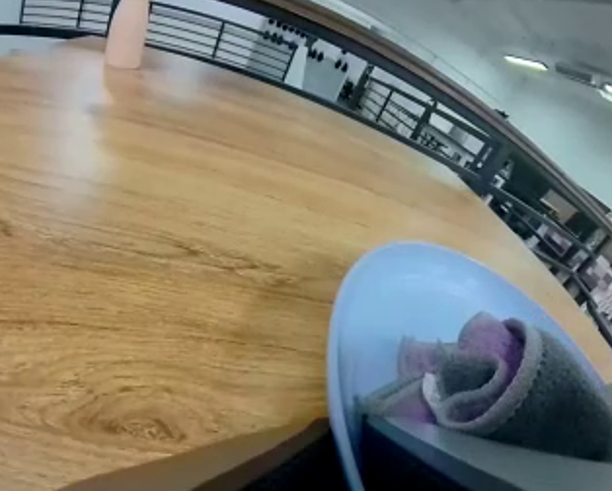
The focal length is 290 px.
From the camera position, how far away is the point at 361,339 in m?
0.13

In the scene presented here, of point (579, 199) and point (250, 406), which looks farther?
point (579, 199)

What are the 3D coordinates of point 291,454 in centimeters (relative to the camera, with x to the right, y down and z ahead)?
(-0.6, 6.1, 7.3)

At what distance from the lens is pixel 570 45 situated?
3.08 metres

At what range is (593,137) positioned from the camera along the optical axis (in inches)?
136.54

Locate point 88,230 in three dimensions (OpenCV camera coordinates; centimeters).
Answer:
(-11.4, -0.9, 14.0)

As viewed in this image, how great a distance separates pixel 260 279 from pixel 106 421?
0.327ft

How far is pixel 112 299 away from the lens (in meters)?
0.12

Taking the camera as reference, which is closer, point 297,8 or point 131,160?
point 131,160

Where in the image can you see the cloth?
(511, 378)

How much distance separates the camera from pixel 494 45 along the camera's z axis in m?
4.35

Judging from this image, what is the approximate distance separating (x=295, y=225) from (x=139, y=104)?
23.7 cm

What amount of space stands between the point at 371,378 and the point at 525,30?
6.26 metres

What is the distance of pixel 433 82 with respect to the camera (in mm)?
797

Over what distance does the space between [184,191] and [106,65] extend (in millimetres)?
364

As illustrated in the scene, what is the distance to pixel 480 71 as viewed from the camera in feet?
15.74

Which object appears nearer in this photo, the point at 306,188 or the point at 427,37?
the point at 306,188

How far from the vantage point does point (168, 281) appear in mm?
137
